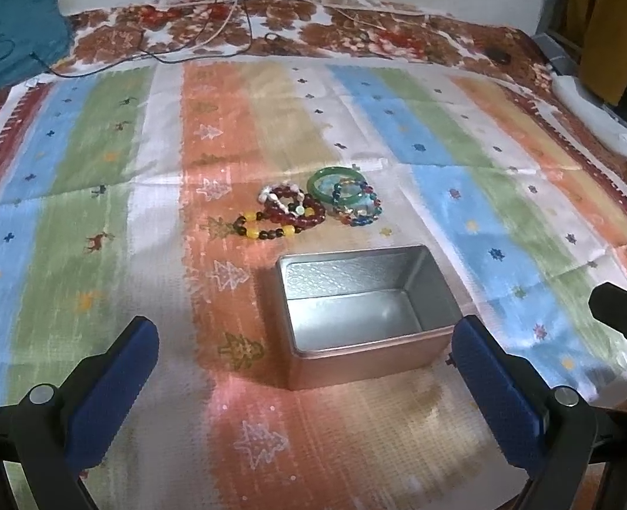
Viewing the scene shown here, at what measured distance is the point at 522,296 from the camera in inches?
14.94

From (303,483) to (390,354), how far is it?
0.117 metres

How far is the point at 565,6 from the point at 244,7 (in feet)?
3.934

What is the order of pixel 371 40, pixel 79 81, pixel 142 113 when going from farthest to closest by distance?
pixel 371 40, pixel 79 81, pixel 142 113

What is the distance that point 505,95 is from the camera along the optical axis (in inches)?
32.38

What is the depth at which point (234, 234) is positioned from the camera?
0.382m

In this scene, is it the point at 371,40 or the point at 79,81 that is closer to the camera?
the point at 79,81

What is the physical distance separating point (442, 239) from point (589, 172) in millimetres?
548

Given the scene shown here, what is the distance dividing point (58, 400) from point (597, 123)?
122.2 centimetres

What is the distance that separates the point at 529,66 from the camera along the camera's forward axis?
0.933 m

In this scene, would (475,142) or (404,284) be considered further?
(475,142)

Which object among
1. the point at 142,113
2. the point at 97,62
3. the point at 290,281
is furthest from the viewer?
the point at 97,62

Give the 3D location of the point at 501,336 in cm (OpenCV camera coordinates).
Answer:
(19.6, 8.9, 33.6)

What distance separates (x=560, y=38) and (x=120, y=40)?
151.0cm

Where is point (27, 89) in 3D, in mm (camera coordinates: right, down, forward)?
(-598, -328, 517)

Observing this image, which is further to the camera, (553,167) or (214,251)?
(553,167)

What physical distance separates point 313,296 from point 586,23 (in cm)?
134.2

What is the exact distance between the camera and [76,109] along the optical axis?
1.626 ft

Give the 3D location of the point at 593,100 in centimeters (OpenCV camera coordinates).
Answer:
(90.0, -46.0, 81.2)

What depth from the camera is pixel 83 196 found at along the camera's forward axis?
1.227 feet

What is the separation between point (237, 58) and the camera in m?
0.681

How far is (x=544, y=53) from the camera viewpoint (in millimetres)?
982

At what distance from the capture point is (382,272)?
0.335 metres
